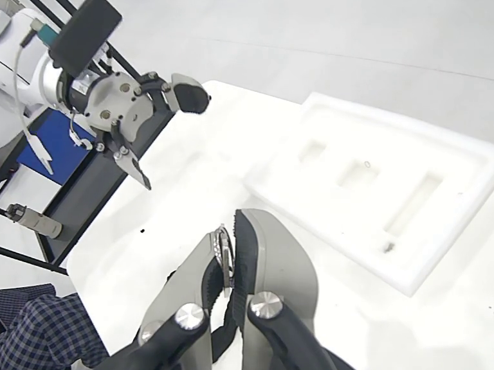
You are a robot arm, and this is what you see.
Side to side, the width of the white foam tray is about 0.21 m.
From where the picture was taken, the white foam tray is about 0.41 m away.
